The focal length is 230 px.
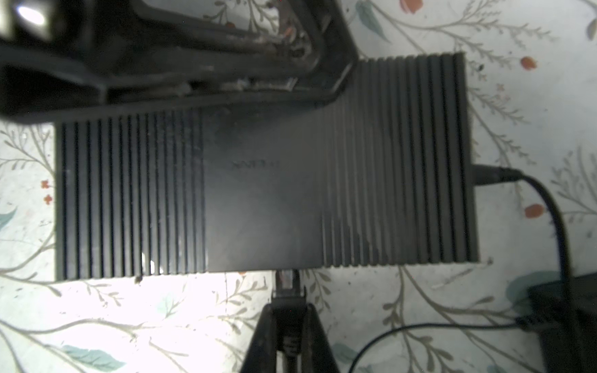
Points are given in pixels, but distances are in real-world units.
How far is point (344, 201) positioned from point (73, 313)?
0.128 meters

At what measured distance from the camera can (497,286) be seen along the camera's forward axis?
103mm

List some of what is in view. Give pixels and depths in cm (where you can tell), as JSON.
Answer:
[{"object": "switch", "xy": [265, 184], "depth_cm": 8.0}, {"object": "power lead", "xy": [496, 173]}, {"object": "plug", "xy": [288, 283], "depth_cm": 9.5}]

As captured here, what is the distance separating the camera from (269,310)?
0.279ft

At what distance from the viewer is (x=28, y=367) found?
0.098 meters

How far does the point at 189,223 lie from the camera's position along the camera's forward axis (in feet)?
0.256

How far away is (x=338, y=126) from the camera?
0.082 m

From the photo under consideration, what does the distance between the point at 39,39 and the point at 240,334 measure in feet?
0.351

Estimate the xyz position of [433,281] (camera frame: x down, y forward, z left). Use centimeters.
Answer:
(3.9, 10.3, -5.9)

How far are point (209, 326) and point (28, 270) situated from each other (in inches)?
3.40

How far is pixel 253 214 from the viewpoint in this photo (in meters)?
0.079

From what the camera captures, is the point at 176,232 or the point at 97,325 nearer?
the point at 176,232

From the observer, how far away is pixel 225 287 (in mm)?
101

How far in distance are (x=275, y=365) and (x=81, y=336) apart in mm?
98

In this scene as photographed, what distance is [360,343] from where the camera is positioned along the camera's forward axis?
10.1 cm

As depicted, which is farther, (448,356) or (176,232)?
(448,356)

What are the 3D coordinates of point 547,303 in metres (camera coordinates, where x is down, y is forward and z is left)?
(0.044, 0.096, -0.099)
